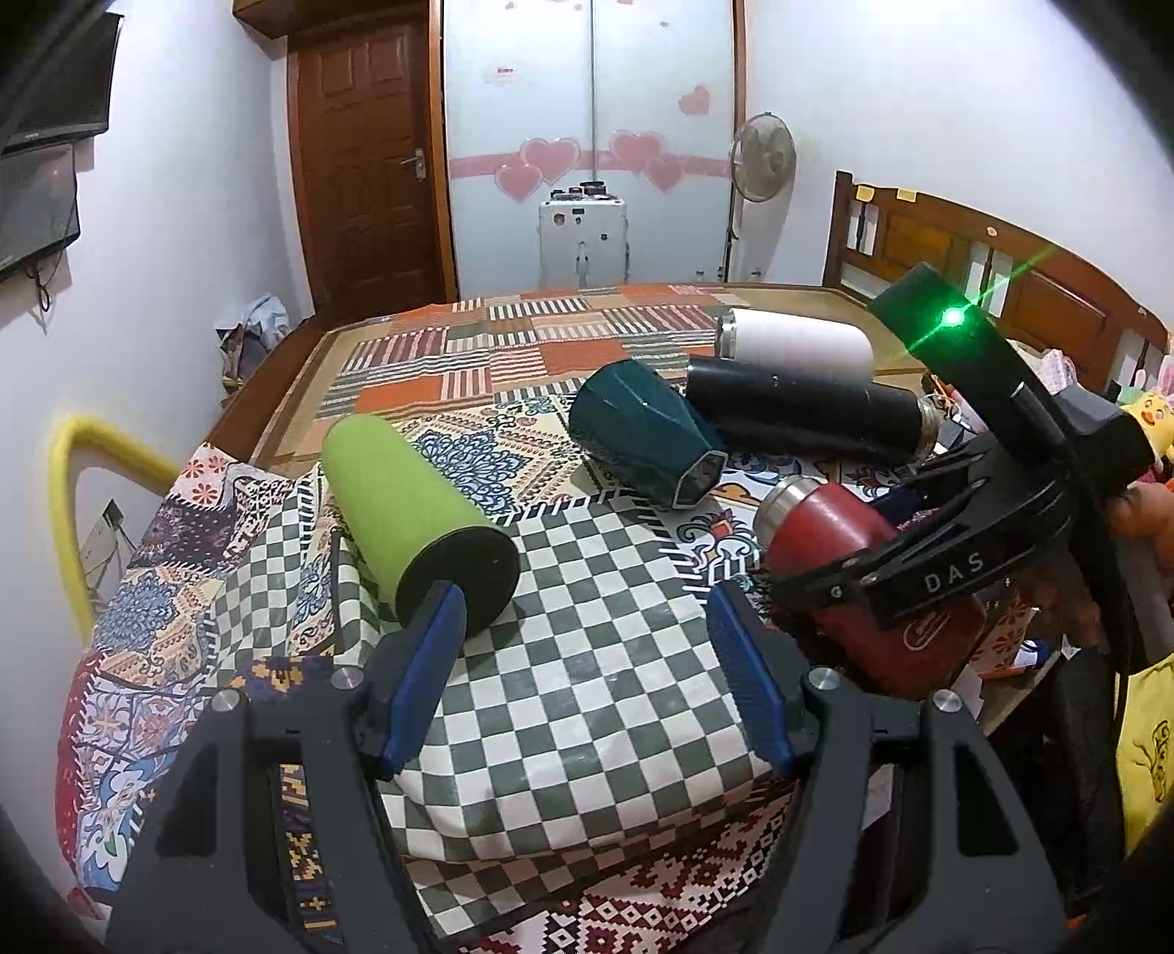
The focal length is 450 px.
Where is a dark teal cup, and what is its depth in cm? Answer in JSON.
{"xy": [629, 419], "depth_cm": 26.6}
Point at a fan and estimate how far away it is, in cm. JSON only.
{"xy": [764, 147], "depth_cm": 144.5}
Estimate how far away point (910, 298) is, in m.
0.103
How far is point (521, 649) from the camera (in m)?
0.206
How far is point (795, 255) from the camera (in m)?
1.811
